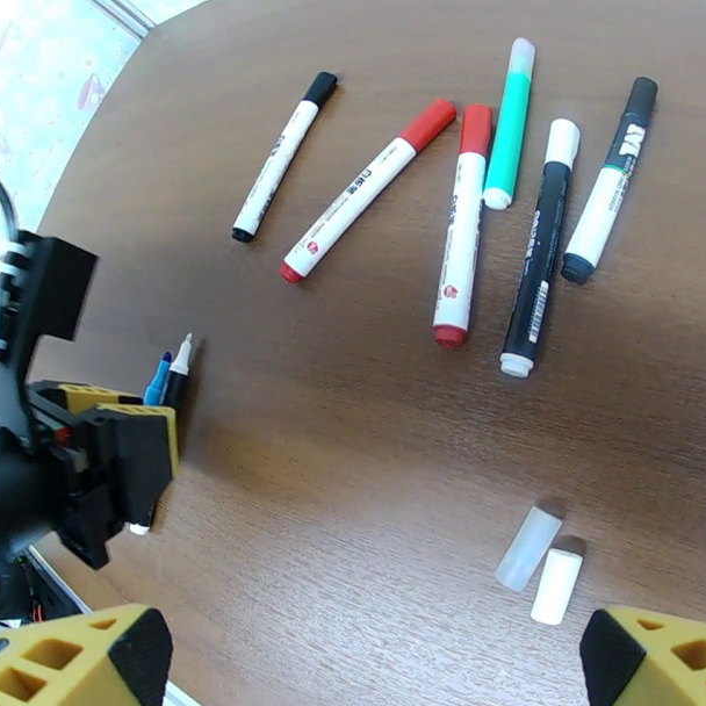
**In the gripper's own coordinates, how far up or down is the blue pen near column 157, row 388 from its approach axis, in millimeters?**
down by 52

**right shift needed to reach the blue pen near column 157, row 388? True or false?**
False

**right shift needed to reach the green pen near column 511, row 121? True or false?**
True

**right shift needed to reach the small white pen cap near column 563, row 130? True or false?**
True

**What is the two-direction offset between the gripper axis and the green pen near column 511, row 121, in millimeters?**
right by 67, then up by 110

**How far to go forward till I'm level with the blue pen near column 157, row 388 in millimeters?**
210

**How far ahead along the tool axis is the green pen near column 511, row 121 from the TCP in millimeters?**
220

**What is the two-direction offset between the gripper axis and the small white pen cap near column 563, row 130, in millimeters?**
right by 92, then up by 107

